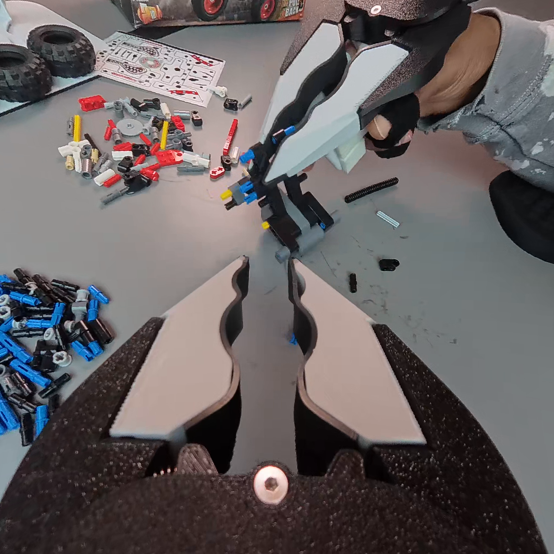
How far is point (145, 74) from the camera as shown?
335mm

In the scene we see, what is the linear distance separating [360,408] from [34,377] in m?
0.181

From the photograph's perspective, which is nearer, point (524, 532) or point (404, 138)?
point (524, 532)

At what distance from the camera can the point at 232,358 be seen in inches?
3.16

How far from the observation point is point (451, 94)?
229mm

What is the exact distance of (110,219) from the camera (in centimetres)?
23.1

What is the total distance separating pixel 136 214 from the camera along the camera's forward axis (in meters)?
0.238

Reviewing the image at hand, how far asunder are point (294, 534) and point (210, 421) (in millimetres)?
29

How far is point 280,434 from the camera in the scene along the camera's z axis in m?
0.174

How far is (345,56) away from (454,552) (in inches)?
9.45

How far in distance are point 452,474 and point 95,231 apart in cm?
24.9

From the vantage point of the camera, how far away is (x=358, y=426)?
0.064 metres

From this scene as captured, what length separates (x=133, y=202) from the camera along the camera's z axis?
0.244 metres

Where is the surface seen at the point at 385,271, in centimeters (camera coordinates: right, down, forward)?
(9.2, -0.4, 25.9)

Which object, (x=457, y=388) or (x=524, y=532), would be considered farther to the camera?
(x=457, y=388)

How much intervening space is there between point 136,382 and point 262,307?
5.79 inches

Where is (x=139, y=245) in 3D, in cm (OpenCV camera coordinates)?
(-10.4, -2.3, 22.4)

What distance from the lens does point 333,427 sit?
65mm

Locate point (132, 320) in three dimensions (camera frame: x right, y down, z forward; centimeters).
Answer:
(-9.6, 3.0, 19.2)

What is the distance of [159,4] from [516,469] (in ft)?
1.876

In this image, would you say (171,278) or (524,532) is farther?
(171,278)
